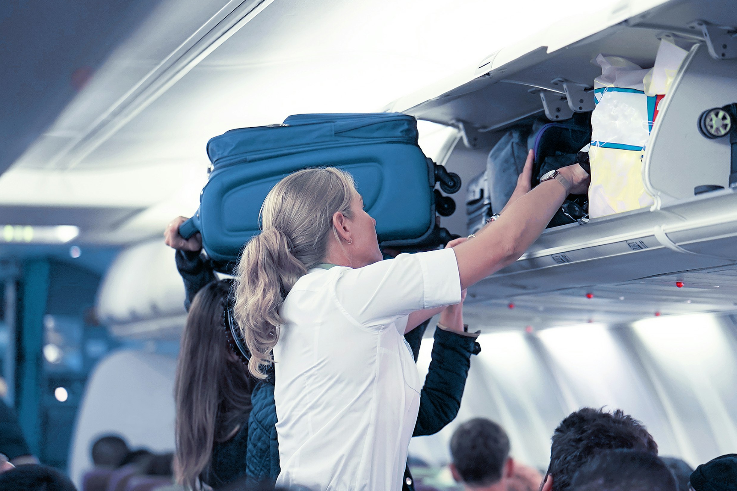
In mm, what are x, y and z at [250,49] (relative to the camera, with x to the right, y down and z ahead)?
(-656, -1085, 5808)

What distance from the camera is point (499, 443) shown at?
615cm

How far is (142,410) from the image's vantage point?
1302cm

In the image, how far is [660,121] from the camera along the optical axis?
10.5 ft

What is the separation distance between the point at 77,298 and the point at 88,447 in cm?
261

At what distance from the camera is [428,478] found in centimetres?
1013

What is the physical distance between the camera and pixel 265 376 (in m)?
2.97

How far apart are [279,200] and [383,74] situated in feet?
11.5

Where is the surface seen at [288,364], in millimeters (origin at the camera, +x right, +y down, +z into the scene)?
(-220, 326, 2825)

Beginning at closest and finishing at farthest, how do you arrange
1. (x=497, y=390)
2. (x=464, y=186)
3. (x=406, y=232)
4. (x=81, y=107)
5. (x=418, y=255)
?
1. (x=418, y=255)
2. (x=406, y=232)
3. (x=464, y=186)
4. (x=81, y=107)
5. (x=497, y=390)

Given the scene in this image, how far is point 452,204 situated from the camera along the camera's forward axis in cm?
393

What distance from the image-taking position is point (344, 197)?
9.53ft

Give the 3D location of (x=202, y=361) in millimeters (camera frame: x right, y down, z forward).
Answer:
(-614, 428, 3799)

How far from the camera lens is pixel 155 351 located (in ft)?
43.4

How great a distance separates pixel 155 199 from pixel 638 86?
661 centimetres

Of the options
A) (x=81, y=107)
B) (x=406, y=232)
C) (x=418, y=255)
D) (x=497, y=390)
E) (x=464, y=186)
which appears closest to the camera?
(x=418, y=255)

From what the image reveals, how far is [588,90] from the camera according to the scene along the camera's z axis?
3696mm

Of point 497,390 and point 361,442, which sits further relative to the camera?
point 497,390

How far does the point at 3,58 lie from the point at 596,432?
194 centimetres

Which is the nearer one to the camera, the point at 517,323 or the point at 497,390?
the point at 517,323

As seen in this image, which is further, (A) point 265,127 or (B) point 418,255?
(A) point 265,127

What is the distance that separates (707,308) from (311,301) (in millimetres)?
3594

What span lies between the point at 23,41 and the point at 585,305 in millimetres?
3842
